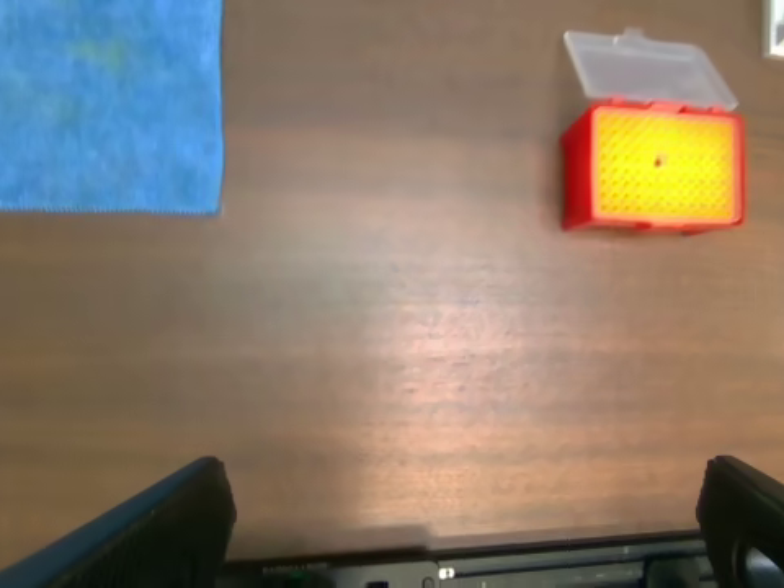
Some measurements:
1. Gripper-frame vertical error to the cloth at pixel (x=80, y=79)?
up: 47 mm
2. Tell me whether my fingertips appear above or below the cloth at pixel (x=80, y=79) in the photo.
below
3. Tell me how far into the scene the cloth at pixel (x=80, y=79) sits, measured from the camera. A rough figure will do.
about 355 mm
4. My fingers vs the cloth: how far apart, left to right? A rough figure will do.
left: 271 mm
